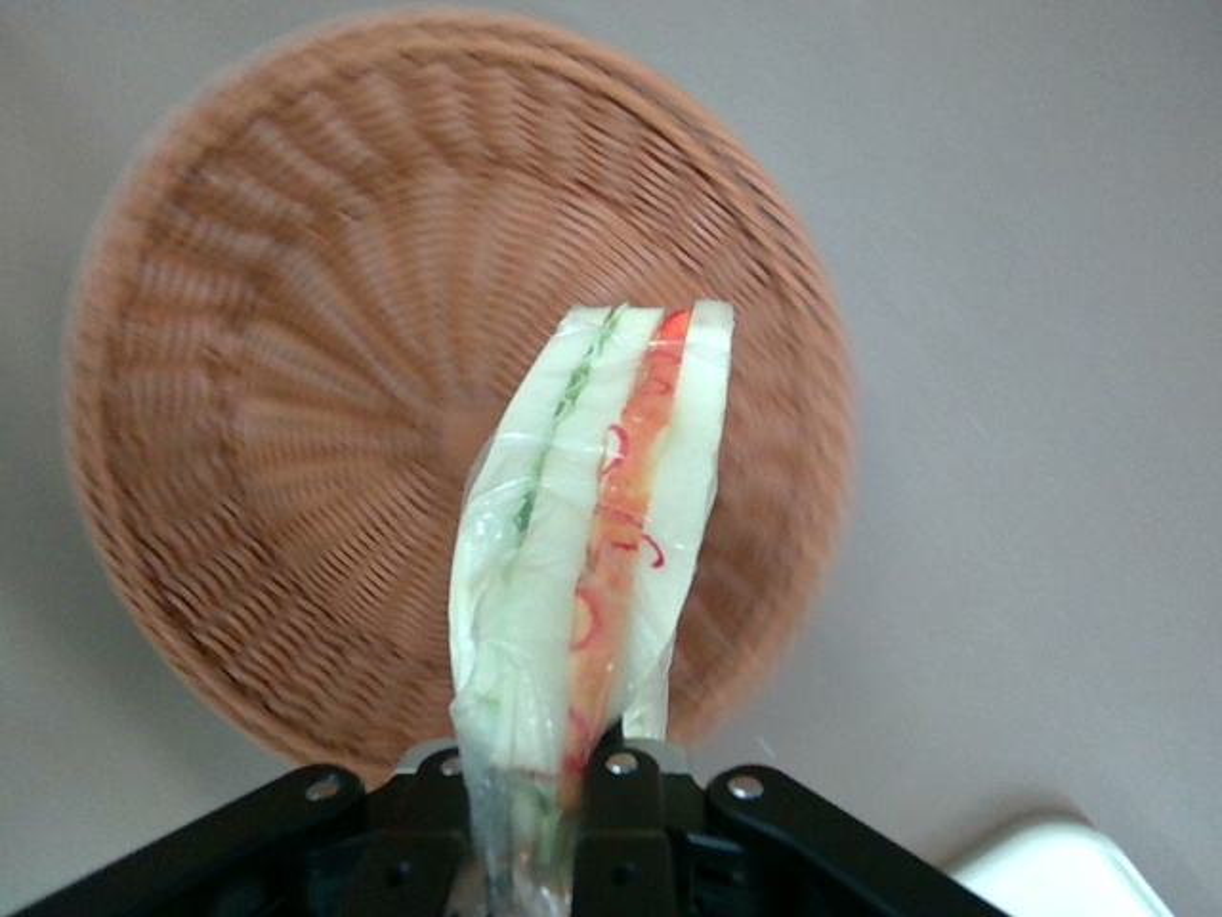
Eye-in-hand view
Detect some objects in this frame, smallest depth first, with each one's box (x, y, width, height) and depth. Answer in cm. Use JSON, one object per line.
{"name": "brown wicker basket", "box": [69, 13, 781, 768], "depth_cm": 31.0}
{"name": "white plastic object", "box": [951, 820, 221, 97], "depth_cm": 33.9}

